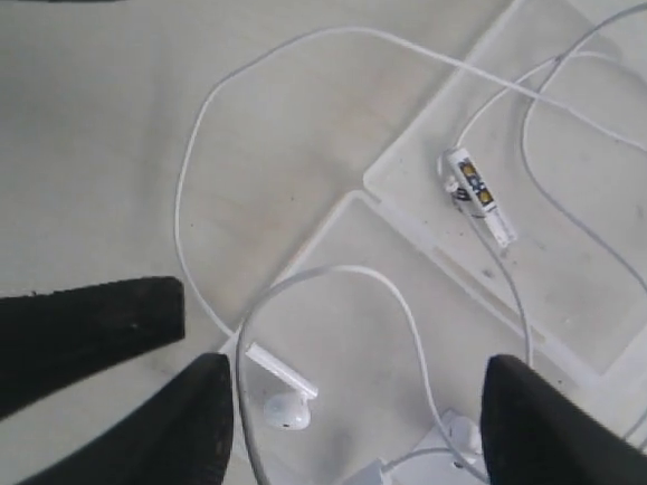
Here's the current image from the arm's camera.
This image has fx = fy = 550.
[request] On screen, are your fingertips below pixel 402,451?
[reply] no
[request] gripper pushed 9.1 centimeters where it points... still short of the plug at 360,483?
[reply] no
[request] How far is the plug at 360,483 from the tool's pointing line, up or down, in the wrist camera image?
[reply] 6.6 centimeters down
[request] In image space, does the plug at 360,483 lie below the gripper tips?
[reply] yes
